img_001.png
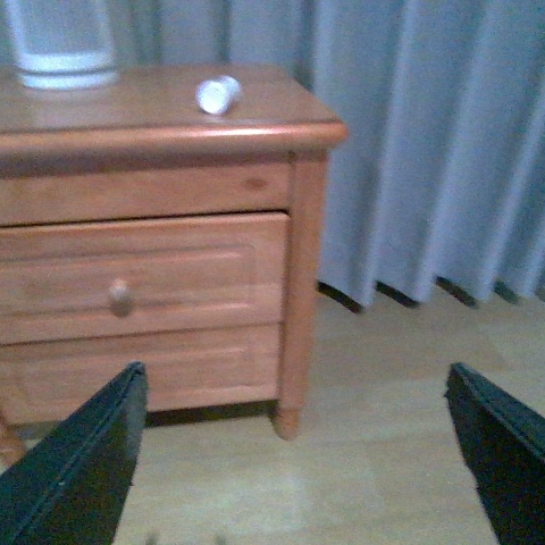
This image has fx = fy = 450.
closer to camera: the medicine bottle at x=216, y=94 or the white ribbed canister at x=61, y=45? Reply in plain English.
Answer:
The medicine bottle is closer.
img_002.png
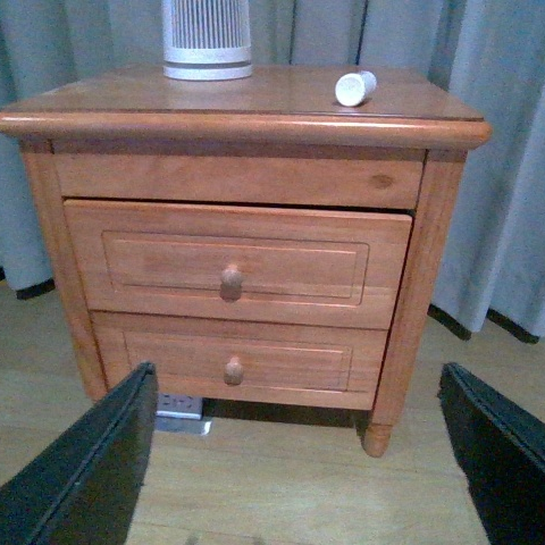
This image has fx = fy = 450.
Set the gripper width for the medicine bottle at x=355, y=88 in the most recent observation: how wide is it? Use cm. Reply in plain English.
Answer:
Something like 3.0 centimetres.
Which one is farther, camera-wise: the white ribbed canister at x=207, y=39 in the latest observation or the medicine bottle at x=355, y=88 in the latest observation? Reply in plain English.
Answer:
Looks like the white ribbed canister.
